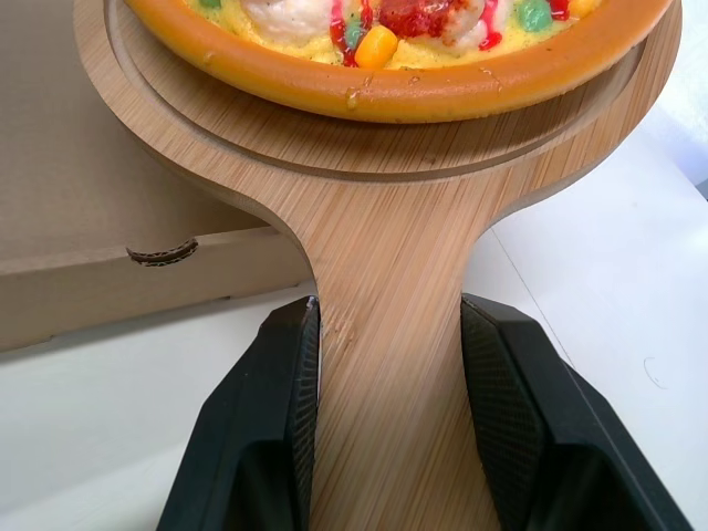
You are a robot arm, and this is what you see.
The actual distance between the spot at (x=457, y=425) and the spot at (x=38, y=495) is close to 108 millimeters.
As far as I can tell, the spot at (x=38, y=495) is 109 millimeters from the camera.
The distance between the lens and the spot at (x=375, y=379) is 87 millimeters.
Along the camera's viewing axis, the spot at (x=352, y=482) is 79 millimeters out.
